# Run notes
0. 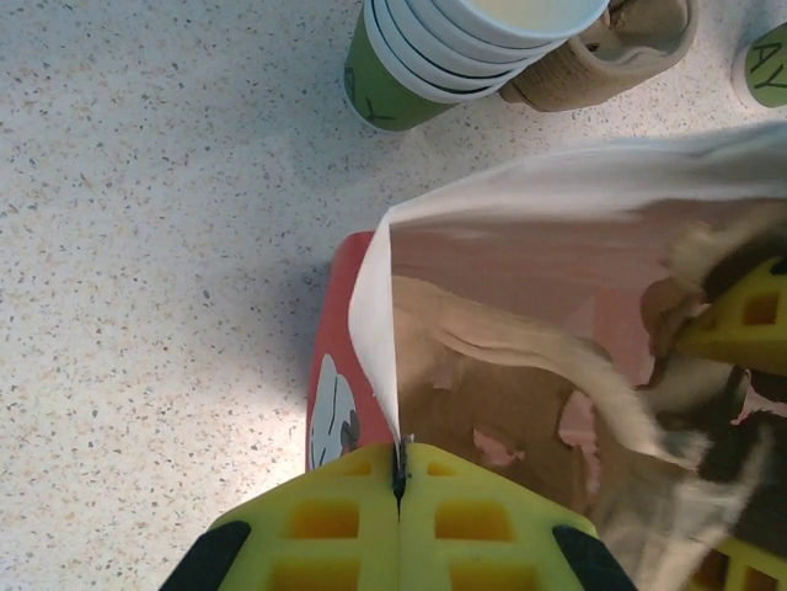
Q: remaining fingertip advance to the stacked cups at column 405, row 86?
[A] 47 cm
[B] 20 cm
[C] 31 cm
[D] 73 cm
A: [B]
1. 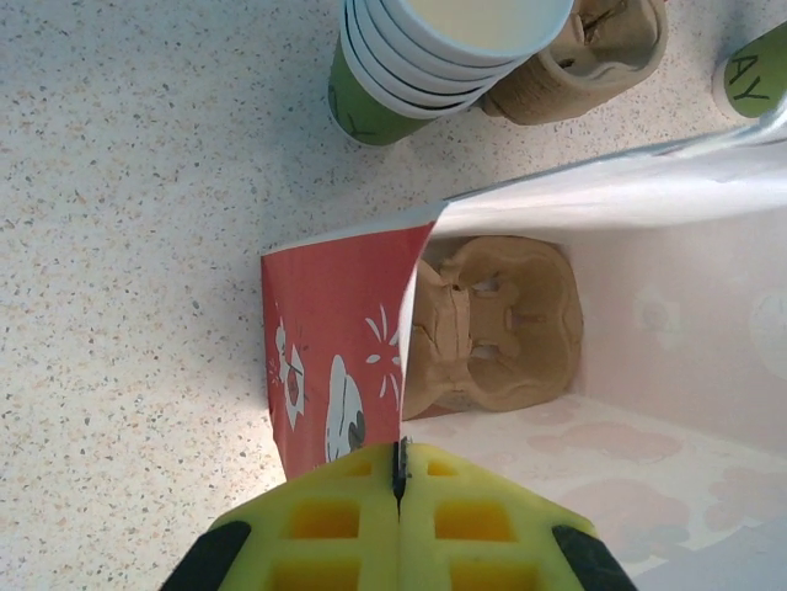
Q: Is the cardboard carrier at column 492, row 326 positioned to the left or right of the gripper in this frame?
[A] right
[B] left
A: [A]
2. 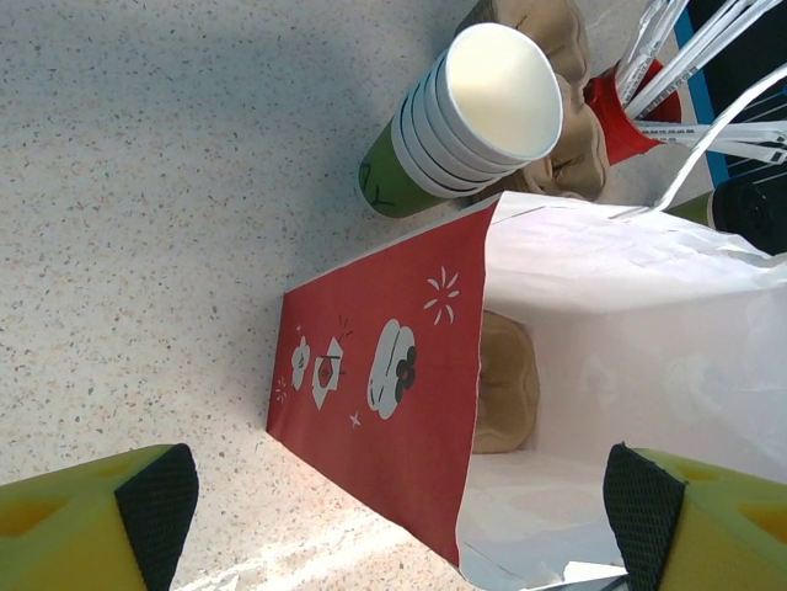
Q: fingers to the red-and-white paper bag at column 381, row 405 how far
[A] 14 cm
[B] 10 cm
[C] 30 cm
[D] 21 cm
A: [B]
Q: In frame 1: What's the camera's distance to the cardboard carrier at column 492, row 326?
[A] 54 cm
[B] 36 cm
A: [B]
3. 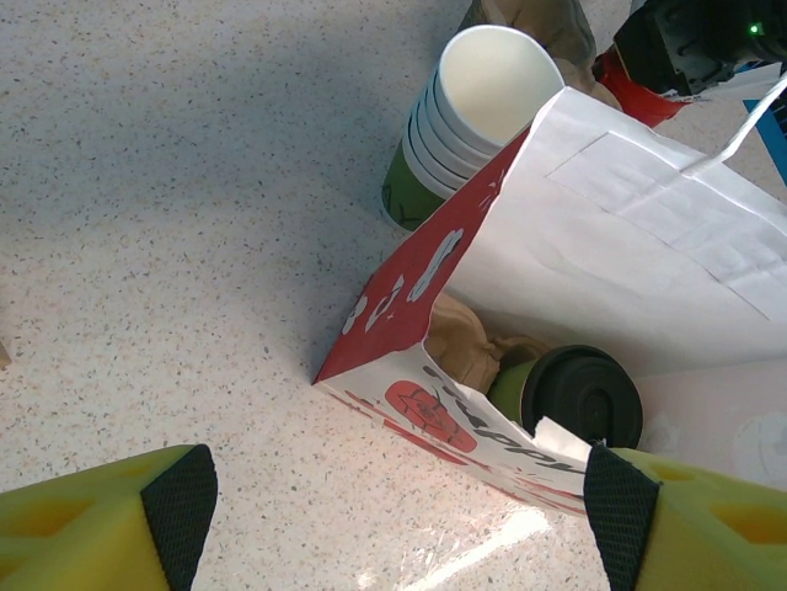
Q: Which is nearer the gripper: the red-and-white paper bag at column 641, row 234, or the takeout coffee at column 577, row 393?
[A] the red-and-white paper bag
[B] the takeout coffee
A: [A]
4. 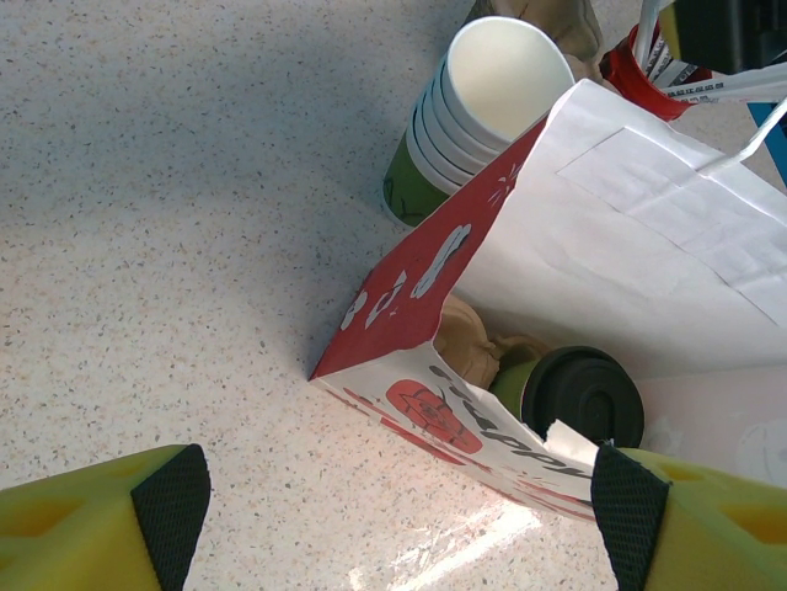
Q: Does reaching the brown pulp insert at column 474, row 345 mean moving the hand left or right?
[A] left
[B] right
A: [B]
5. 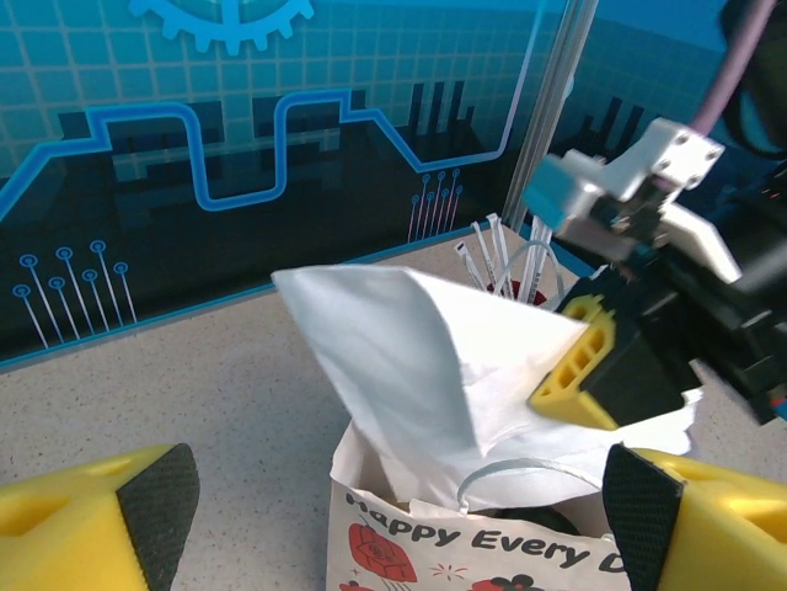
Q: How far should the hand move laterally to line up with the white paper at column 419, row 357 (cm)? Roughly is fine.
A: right by 1 cm
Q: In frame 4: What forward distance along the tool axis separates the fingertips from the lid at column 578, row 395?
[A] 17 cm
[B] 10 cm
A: [A]
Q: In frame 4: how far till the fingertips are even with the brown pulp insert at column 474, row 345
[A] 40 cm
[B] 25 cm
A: [B]
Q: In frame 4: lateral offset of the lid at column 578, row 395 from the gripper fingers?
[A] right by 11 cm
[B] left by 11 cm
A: [A]
